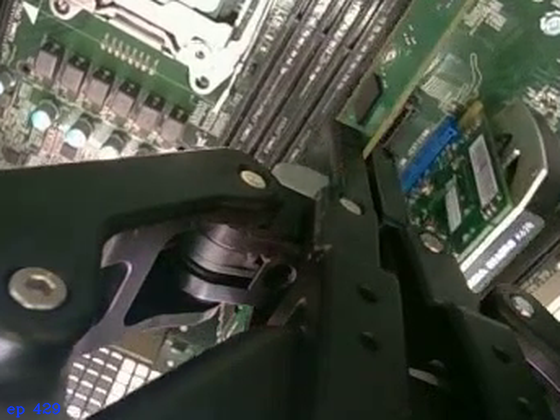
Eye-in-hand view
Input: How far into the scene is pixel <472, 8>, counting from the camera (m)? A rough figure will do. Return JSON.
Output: {"estimate_m": 0.21}
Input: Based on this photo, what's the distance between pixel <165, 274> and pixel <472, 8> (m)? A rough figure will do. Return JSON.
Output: {"estimate_m": 0.15}
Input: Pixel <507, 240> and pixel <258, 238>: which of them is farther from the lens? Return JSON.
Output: {"estimate": "pixel <507, 240>"}
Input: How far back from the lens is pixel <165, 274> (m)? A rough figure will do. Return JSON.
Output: {"estimate_m": 0.11}
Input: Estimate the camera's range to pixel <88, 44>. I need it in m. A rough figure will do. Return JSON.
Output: {"estimate_m": 0.24}
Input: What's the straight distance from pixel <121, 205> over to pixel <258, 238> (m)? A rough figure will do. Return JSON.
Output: {"estimate_m": 0.03}
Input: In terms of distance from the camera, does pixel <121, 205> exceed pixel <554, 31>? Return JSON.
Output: {"estimate": false}
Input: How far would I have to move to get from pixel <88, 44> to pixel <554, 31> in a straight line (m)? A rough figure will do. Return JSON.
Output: {"estimate_m": 0.16}
